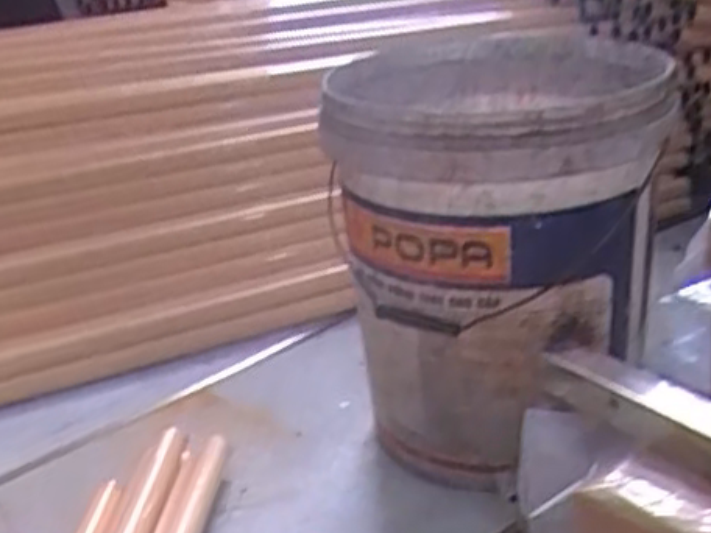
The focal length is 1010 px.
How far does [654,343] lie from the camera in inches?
35.64

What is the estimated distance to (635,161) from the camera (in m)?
0.77

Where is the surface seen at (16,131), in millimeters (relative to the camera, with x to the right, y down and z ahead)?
(-458, -182, 1385)

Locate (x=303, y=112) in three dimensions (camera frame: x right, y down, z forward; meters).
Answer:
(-0.062, -0.182, 1.203)

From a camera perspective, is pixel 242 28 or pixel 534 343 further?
pixel 242 28

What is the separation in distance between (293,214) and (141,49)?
29.2 centimetres

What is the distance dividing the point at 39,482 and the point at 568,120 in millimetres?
620

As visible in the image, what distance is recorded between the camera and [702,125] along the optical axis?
4.697ft

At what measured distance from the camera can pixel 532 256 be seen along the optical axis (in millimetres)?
815

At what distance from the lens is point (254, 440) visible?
1.03 m

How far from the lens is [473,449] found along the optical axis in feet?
2.83

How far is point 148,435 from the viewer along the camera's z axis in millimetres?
1073

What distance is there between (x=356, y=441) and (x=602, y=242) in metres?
0.31

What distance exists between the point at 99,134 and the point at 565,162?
75.8 centimetres

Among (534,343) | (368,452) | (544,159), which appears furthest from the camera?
(368,452)

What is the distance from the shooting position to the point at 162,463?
35.18 inches

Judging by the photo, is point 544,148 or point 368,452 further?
point 368,452

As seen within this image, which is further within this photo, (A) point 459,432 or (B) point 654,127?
(A) point 459,432

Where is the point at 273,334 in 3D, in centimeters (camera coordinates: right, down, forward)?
(-9.6, 8.0, 119.7)

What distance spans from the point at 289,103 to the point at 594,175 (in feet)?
1.98

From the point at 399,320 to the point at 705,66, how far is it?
30.32 inches

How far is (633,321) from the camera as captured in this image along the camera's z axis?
90.1 cm

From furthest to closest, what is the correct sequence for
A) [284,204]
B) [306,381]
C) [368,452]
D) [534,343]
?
[284,204]
[306,381]
[368,452]
[534,343]
